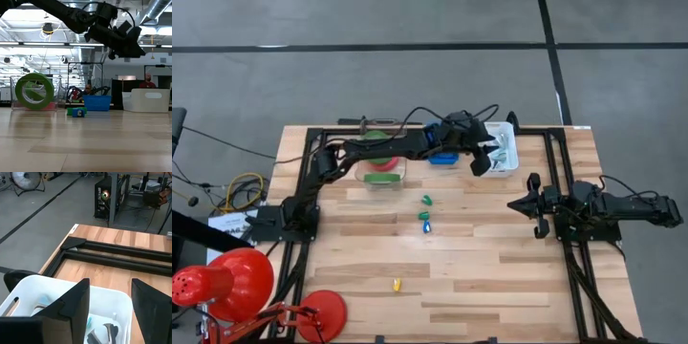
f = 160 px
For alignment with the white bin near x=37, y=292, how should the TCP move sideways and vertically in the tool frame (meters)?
0.123 m to the left and 0.109 m down, then it's aligned.
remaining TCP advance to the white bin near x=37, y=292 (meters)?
Looks like 0.161 m.
